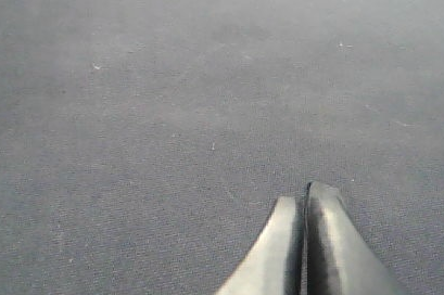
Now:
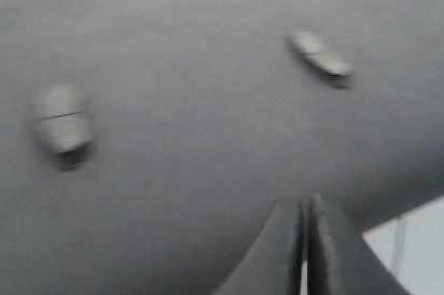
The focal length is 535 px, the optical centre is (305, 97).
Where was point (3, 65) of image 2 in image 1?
[256, 147]
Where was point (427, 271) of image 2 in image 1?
out of view
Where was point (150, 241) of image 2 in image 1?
out of view
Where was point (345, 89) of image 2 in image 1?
out of view
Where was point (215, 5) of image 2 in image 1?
out of view
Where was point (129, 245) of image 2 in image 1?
out of view
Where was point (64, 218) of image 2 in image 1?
out of view
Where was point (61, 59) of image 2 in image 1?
[315, 146]
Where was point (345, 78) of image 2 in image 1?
out of view
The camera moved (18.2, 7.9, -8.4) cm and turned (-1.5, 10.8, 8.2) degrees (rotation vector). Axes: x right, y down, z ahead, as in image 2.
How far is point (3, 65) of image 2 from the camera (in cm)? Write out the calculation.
Match in image 1: (256, 147)
Lens distortion: small
Without the rotation = (256, 147) rotated by (1.5, -10.8, -8.2) degrees = (159, 148)
Disparity in x = 159 - 3 = 156 px
Pixels from centre = 159 - 305 = -146 px
Depth = (focal length * move right - pixels from centre * move ahead) / disparity = (535 * 18.2 - (-146) * (-8.4)) / 156 = (9737 - 1226.4) / 156 = 8510.6 / 156 = 54.6 cm
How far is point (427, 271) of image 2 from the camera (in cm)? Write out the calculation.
Match in image 1: out of view, so can't triangulate
Estimated depth ~ 131.0 cm
